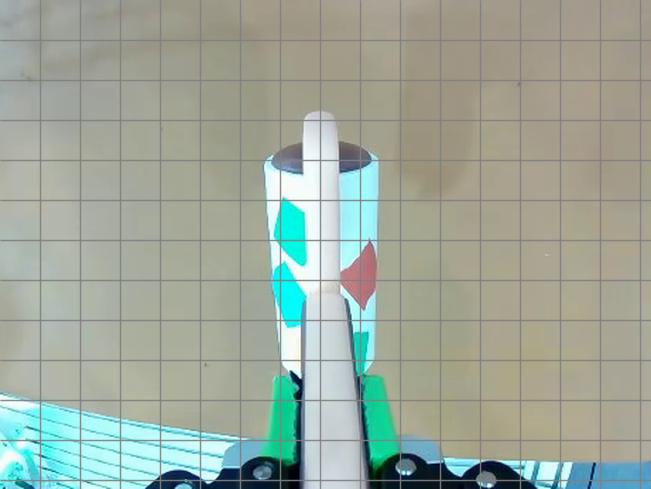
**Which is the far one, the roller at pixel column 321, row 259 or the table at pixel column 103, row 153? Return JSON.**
{"result": "table"}

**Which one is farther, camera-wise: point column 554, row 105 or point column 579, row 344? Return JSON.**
{"result": "point column 579, row 344"}

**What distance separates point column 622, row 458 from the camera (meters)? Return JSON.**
{"result_m": 0.415}

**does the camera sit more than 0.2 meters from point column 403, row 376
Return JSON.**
{"result": true}

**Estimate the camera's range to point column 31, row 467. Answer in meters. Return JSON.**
{"result_m": 0.734}

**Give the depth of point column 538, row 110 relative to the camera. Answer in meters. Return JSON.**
{"result_m": 0.339}

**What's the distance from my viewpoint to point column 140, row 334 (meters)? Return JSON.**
{"result_m": 0.479}

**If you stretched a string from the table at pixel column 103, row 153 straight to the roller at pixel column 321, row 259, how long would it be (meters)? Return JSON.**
{"result_m": 0.333}

